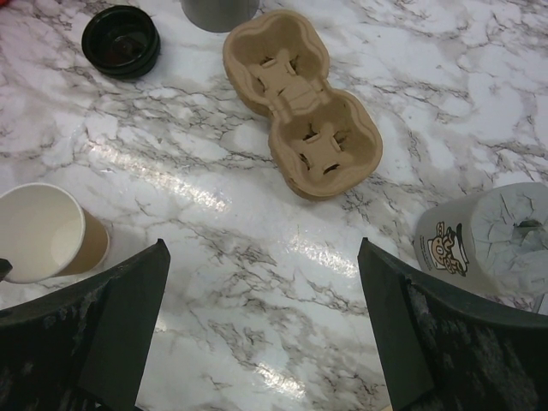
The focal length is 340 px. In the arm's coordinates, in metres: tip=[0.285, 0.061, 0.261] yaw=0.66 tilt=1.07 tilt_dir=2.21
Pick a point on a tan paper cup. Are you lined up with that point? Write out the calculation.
Tan paper cup: at (50, 237)
Where the gripper would land, going straight down: (263, 265)
Error right in the image ≈ -0.210 m
Error up in the image ≈ 0.028 m
Image right, in the arm's axes = (cos(yaw), sin(yaw)) = (cos(0.66), sin(0.66)) = (0.790, 0.613)
Image up, in the arm's axes = (-sin(yaw), cos(yaw)) = (-0.613, 0.790)
Move = error right · image right + error up · image up = -0.210 · (0.790, 0.613) + 0.028 · (-0.613, 0.790) = (-0.183, -0.107) m
Target = tip + move = (0.285, 0.061) + (-0.183, -0.107) = (0.102, -0.046) m
Distance to move = √((-0.183)² + (-0.107)²) = 0.212 m
Lined up (within 0.02 m)? 0.212 ≥ 0.02, so no
